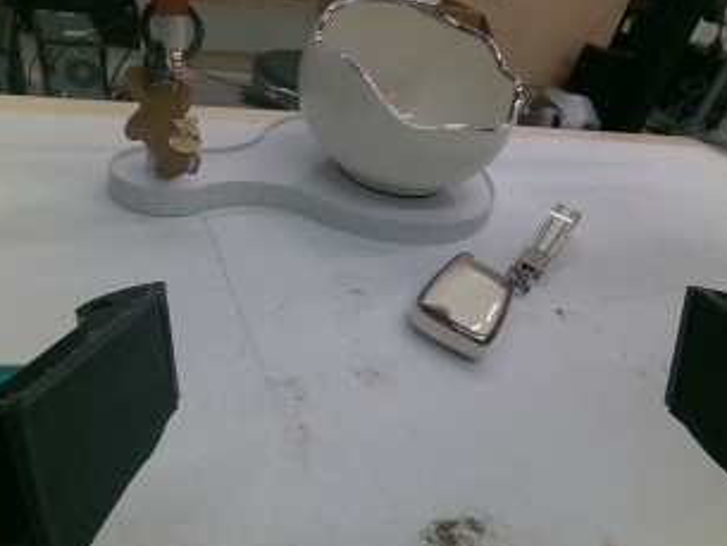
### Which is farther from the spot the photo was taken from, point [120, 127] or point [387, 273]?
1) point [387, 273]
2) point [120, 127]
2

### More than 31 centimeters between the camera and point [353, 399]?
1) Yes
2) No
2

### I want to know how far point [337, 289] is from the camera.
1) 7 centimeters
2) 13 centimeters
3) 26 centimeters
3

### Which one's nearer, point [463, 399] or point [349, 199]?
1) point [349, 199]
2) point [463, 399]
2

